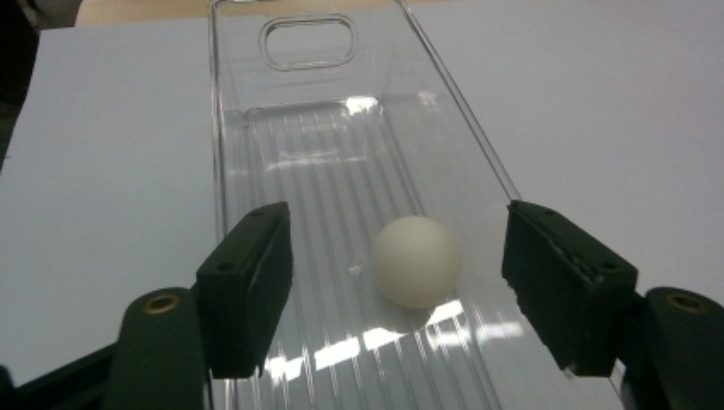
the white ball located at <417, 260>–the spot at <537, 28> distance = 10.8 in
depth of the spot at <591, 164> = 9.4 in
